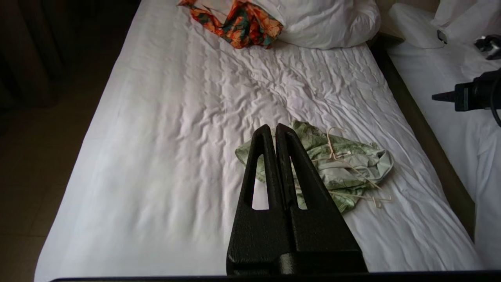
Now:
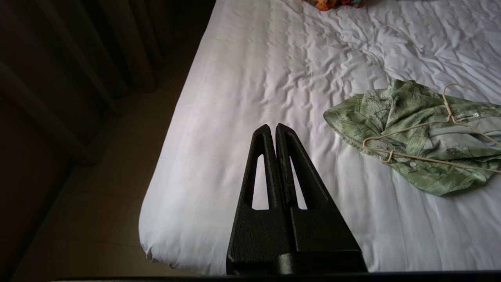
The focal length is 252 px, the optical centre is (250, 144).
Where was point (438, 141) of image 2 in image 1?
[323, 174]
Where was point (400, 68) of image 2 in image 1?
[299, 108]
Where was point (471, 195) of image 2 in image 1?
[345, 217]
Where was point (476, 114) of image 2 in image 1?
[348, 152]
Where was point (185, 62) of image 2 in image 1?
[93, 74]
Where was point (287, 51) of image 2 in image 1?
[204, 86]
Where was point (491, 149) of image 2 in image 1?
[357, 180]
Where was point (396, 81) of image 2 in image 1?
[295, 122]
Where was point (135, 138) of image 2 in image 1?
[25, 161]
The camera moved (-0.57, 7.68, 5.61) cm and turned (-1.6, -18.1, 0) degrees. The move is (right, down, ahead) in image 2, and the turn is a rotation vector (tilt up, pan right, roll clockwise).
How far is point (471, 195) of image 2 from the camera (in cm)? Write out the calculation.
In image 1: (345, 217)
Lens distortion: small
With the camera's turn undone = (345, 217) rotated by (1.6, 18.1, 0) degrees = (451, 223)
Parallax in y = 223 - 195 = 28 px
Pixels from centre = 223 - 144 = 79 px
Depth = (focal length * move down - pixels from centre * move ahead) / parallax = (252 * 7.68 - 79 * 5.61) / 28 = (1935.36 - 443.19) / 28 = 1492.17 / 28 = 53.3 cm
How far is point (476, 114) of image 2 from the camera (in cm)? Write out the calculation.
In image 1: (348, 152)
Lens distortion: small
With the camera's turn undone = (348, 152) rotated by (1.6, 18.1, 0) degrees = (457, 146)
Parallax in y = 146 - 114 = 32 px
Pixels from centre = 146 - 144 = 2 px
Depth = (focal length * move down - pixels from centre * move ahead) / parallax = (252 * 7.68 - 2 * 5.61) / 32 = (1935.36 - 11.22) / 32 = 1924.14 / 32 = 60.1 cm
